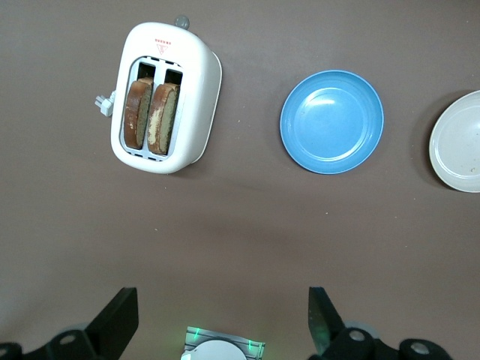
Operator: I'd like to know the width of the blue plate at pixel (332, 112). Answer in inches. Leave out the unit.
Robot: 7.8
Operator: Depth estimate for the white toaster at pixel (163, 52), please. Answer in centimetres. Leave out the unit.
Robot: 42.0
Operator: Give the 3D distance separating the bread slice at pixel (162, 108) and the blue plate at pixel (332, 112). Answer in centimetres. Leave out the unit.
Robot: 33.8
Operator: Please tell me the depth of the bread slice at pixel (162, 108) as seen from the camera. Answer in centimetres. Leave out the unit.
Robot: 40.0
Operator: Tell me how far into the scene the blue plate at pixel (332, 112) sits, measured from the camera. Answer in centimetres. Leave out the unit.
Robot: 57.3
